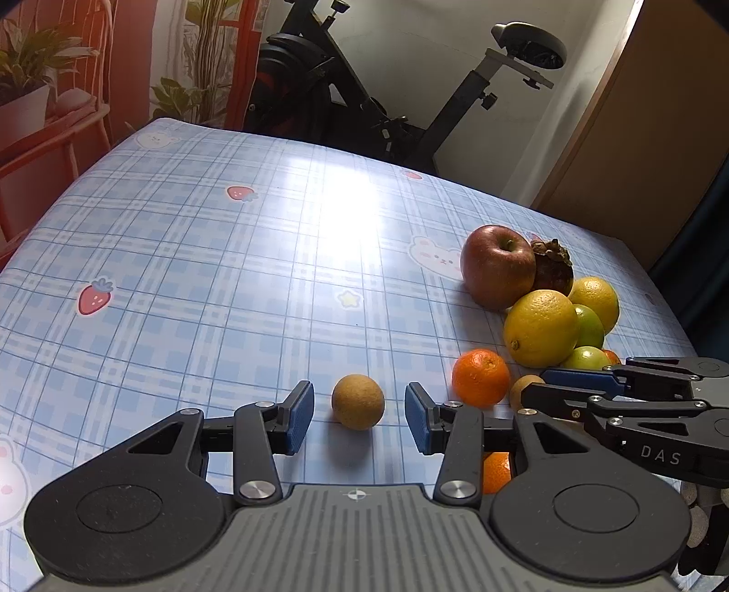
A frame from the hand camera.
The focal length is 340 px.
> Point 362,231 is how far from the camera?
11.4 inches
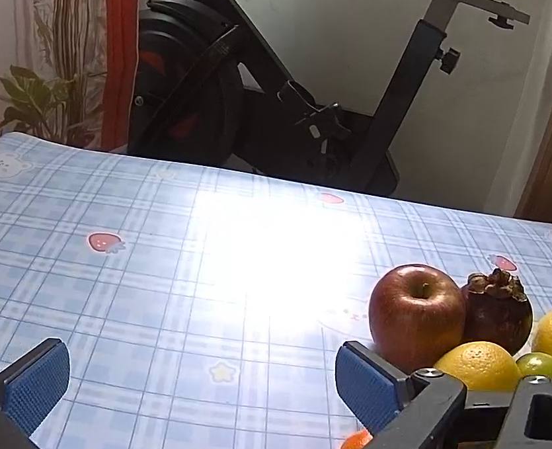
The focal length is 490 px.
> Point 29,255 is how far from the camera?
12.8 inches
